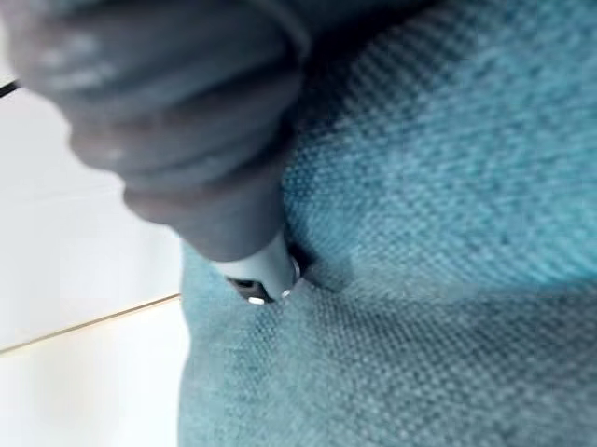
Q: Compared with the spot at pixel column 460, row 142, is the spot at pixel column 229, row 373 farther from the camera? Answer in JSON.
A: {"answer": true}
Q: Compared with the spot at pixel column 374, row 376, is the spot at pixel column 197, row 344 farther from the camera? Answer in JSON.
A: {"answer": true}
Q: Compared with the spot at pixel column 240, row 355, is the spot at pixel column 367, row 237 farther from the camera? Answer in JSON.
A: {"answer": false}
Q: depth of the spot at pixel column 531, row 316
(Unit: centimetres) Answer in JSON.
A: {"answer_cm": 6.3}
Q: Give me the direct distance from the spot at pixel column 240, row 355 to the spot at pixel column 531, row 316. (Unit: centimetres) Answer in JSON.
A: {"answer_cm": 8.8}
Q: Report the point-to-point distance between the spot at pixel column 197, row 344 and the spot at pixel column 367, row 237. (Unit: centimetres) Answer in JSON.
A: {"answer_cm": 9.0}
